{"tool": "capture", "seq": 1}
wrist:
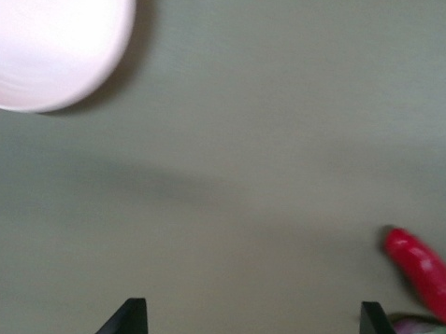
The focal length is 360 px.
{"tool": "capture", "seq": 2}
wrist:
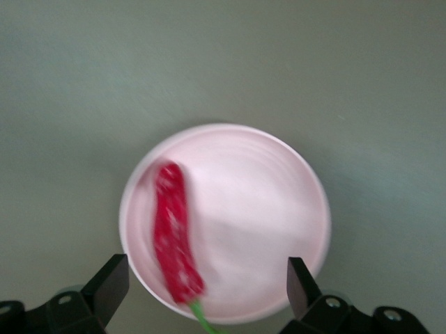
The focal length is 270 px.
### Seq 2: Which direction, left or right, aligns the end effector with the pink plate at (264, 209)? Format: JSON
{"estimate": "right"}

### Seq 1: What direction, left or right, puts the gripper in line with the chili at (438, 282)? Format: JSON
{"estimate": "right"}

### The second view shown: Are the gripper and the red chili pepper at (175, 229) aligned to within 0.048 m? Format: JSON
{"estimate": true}

